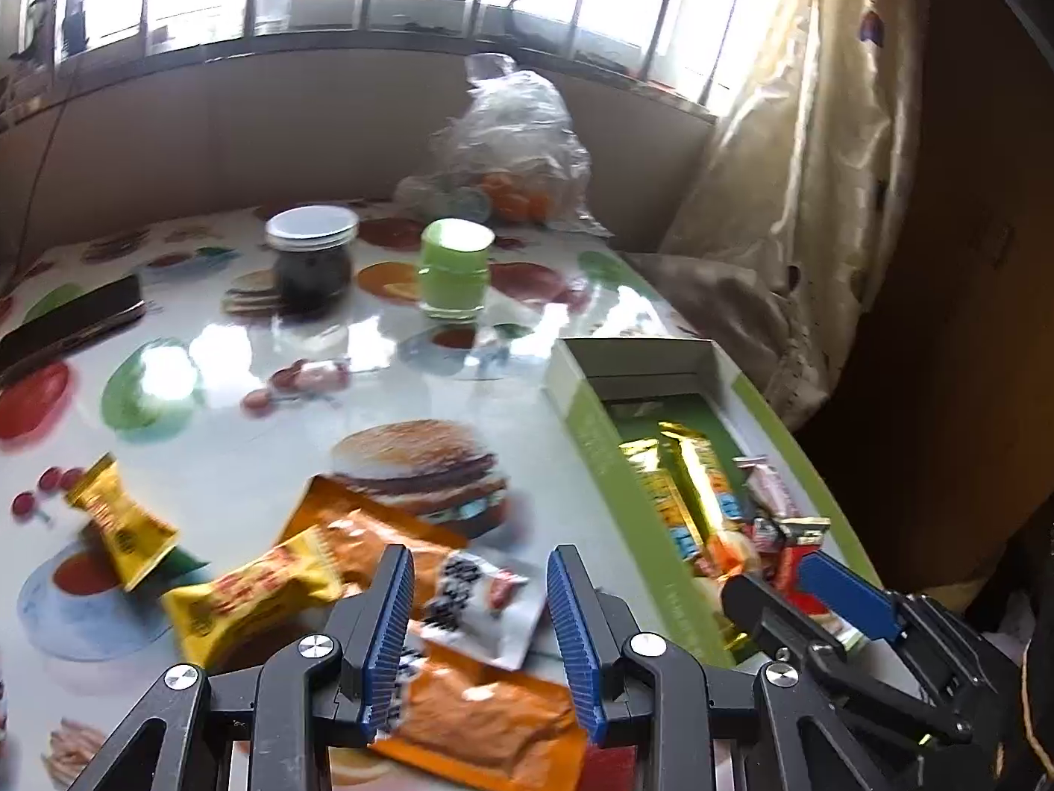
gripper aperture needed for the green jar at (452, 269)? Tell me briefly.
Close to 0.052 meters.
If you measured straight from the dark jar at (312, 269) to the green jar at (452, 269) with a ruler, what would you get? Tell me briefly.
approx 0.106 meters
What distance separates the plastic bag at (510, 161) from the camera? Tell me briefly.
Roughly 0.416 meters.
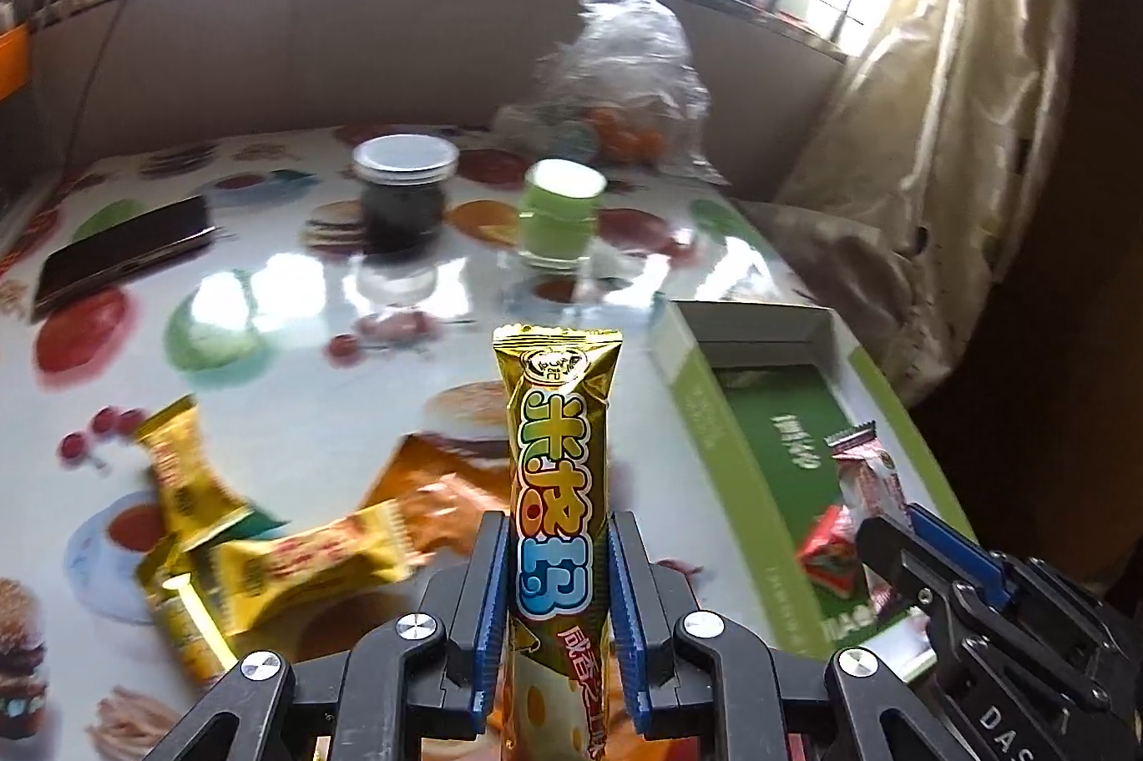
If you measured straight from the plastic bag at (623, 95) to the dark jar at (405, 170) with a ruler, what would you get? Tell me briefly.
approx 0.249 meters
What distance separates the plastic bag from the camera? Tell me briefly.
Roughly 0.427 meters.
